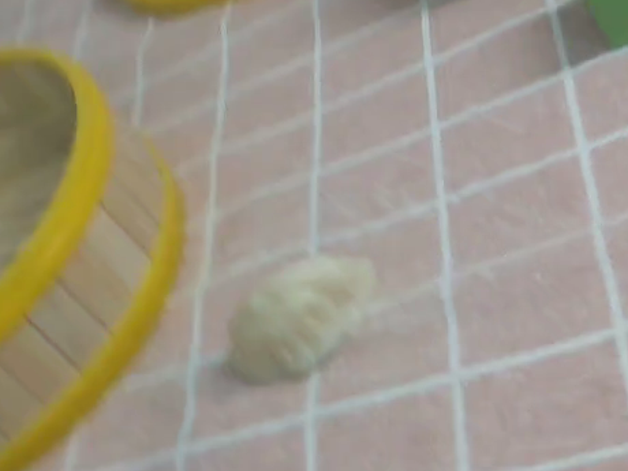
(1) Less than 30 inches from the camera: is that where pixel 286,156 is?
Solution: Yes
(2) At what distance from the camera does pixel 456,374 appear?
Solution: I'd say 15.2 inches.
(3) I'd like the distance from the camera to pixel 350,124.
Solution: Close to 19.7 inches.
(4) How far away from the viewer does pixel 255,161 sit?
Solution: Roughly 20.3 inches from the viewpoint.
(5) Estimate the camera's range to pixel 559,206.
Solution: Around 16.3 inches.
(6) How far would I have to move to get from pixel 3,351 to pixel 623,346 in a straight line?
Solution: approx 8.1 inches
